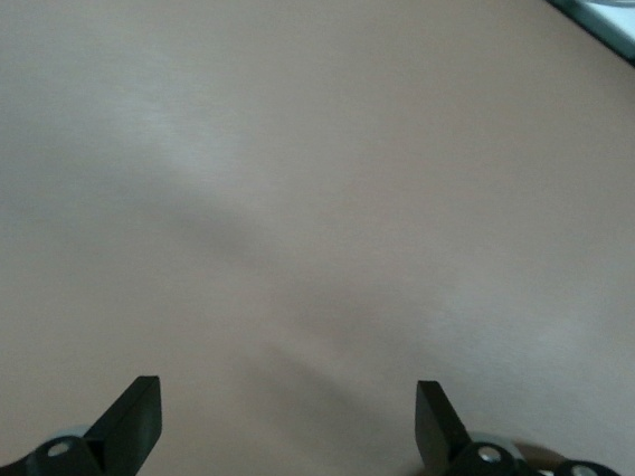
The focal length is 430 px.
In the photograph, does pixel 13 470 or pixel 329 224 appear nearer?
pixel 13 470

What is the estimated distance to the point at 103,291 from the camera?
291 millimetres

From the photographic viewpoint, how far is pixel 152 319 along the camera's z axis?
293 millimetres

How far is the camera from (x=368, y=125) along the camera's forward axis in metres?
0.294

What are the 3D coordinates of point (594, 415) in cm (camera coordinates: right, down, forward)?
(19.7, 12.6, 30.7)

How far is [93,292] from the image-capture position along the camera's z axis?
0.953 ft

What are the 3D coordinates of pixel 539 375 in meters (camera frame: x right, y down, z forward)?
(0.157, 0.098, 0.304)

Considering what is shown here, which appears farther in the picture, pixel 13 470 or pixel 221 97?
pixel 221 97

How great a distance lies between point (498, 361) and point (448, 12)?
24.4cm

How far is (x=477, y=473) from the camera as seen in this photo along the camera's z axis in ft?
0.323

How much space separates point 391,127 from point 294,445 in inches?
9.01

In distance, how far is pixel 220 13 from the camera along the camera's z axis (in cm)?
28.8

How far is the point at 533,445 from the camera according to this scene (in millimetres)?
306

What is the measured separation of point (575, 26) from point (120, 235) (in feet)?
1.127

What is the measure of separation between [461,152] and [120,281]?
248 millimetres

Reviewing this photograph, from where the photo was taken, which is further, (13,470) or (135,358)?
(135,358)

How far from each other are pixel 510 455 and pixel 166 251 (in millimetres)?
243

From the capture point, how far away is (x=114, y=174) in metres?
0.289

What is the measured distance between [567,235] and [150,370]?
30.4cm

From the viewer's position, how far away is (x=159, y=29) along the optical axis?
0.940 feet

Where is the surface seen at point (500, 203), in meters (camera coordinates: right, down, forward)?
(0.127, -0.024, 0.300)
